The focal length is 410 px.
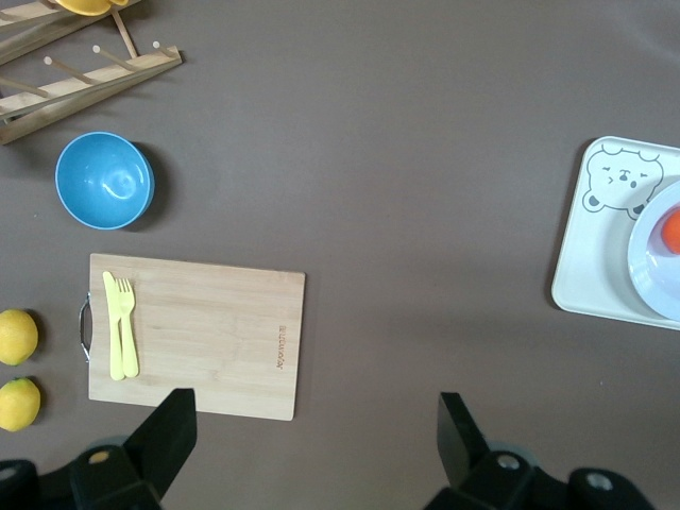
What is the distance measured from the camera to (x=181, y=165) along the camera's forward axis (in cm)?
61.5

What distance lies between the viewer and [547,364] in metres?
0.65

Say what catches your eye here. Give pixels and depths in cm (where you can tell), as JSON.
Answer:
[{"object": "orange", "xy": [672, 232]}, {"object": "plate", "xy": [650, 267], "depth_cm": 62.5}]

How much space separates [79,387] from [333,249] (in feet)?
1.53

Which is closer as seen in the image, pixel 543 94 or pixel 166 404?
pixel 166 404

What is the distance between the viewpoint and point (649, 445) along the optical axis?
2.172 feet

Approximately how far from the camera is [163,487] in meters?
0.12

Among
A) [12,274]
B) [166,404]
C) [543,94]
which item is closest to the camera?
[166,404]

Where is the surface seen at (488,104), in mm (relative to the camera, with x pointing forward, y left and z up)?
(600, -212, 227)

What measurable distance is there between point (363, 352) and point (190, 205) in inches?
13.73

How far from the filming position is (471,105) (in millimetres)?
601

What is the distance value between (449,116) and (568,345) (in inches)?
15.81

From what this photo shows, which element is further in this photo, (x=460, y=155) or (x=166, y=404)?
(x=460, y=155)

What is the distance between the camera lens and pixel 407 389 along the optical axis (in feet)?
2.15

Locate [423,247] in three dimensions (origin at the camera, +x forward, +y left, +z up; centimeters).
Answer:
(62.7, -12.2, 1.9)

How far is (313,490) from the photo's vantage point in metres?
0.68

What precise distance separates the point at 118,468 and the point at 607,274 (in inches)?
27.51

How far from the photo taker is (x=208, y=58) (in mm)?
595
